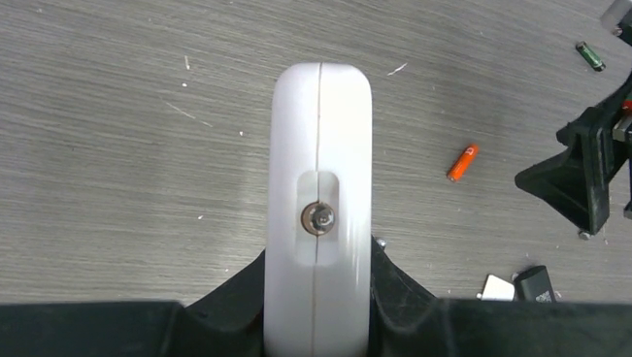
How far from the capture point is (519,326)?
3.3cm

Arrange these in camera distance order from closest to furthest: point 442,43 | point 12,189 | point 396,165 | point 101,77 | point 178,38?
point 12,189
point 101,77
point 178,38
point 396,165
point 442,43

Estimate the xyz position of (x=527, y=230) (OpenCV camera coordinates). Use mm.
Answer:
(222, 54, 429)

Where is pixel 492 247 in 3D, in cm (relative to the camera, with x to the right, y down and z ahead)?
(17.7, 7.0, 41.2)

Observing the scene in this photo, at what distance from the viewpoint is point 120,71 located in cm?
31.1

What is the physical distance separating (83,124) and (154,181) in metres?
0.06

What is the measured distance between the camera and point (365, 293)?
8.0 cm

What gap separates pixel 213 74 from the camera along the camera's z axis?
1.093 feet

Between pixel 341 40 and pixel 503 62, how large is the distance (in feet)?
0.61

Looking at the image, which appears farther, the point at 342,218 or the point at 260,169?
the point at 260,169

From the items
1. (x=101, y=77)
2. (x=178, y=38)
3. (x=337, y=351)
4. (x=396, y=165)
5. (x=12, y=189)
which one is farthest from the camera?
(x=396, y=165)

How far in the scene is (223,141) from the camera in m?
0.33

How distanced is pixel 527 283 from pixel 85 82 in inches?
16.75

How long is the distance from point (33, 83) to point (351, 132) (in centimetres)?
29.4

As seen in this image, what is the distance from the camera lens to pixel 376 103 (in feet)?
1.25

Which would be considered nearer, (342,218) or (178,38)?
(342,218)

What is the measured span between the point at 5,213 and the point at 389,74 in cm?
31.7

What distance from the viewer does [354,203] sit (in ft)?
0.27

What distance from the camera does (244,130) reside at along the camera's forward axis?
338mm

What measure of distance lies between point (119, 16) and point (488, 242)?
379 mm

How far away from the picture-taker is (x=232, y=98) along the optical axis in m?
0.34

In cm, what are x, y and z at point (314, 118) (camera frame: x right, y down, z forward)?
(0.0, -1.2, 8.2)

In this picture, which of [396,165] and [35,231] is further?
[396,165]
